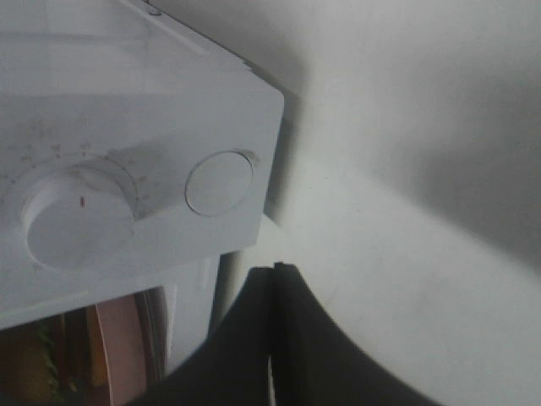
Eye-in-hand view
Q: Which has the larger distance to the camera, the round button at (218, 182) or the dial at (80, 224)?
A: The round button is deeper.
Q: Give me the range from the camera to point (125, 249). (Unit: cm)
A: Close to 19.3 cm.
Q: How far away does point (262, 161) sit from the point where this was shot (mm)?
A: Point (262, 161) sits about 212 mm away.
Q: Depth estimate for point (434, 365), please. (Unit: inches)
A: 6.7 in, roughly.
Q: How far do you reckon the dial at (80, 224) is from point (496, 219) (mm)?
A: The distance is about 145 mm.
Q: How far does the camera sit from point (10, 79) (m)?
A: About 0.150 m from the camera.
